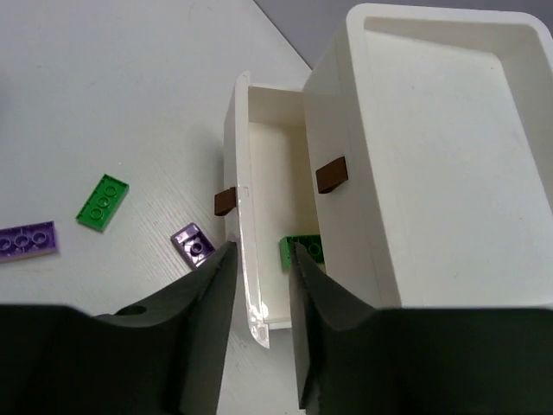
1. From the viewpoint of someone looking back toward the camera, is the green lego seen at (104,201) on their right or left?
Right.
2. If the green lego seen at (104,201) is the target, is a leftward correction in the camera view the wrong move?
No.
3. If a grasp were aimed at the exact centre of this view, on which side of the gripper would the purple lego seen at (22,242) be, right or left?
Left.
